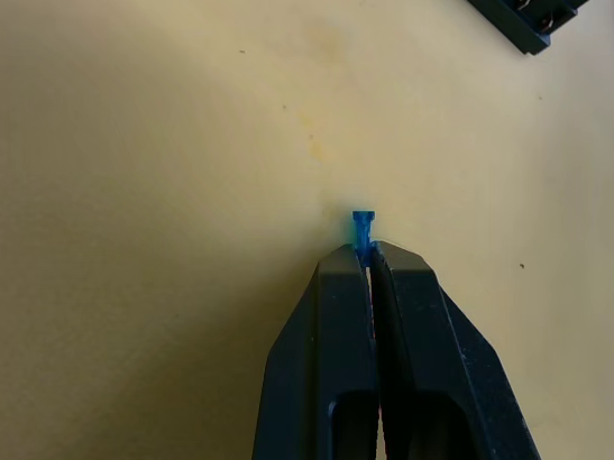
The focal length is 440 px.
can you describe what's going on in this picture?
a dark two-jaw gripper is holding a small, translucent blue piece at its tips, above a plain cream-coloured surface. the surface has a few dark specks and faint yellowish marks, and part of a black object with openings shows in the top right corner.

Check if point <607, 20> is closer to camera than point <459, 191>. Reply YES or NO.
NO

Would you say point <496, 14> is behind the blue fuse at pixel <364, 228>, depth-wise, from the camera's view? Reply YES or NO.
YES

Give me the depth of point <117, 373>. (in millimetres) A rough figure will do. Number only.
72

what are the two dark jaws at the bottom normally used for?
gripping and holding things

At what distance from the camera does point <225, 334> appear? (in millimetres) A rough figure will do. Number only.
82

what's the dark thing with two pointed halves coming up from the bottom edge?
the robot's gripper

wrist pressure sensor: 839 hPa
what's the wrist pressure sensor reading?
839 hPa

